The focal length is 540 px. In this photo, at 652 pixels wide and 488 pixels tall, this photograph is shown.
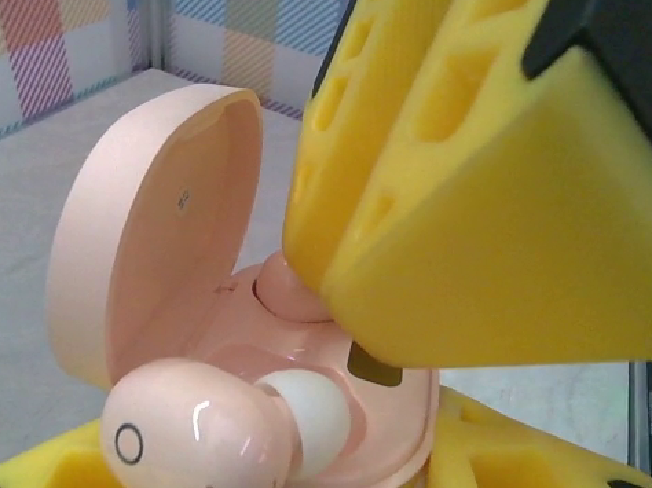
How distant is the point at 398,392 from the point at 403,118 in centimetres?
3.8

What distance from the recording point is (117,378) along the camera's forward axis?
0.205 ft

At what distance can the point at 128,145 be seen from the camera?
0.196ft

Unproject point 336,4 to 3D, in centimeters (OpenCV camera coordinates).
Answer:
(1.4, -32.1, 71.1)

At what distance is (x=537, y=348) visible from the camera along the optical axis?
6.0 cm

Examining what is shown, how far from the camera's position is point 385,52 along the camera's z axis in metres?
0.082

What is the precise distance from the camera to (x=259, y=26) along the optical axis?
2.533 feet

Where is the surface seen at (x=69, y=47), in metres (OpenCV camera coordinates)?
(-0.347, -0.266, 0.699)

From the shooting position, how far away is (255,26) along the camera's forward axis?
77.5 cm

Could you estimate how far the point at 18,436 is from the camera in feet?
1.176

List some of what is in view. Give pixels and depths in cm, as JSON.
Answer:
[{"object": "open pink charging case", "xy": [160, 223], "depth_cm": 7.0}]

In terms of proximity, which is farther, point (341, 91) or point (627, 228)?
point (341, 91)

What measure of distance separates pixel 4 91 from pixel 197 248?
685 mm

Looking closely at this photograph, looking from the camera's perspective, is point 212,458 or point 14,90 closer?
point 212,458

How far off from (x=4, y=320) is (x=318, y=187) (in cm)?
43.8

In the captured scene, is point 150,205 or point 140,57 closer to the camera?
point 150,205

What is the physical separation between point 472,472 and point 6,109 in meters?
0.735

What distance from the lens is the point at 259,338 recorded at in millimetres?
85
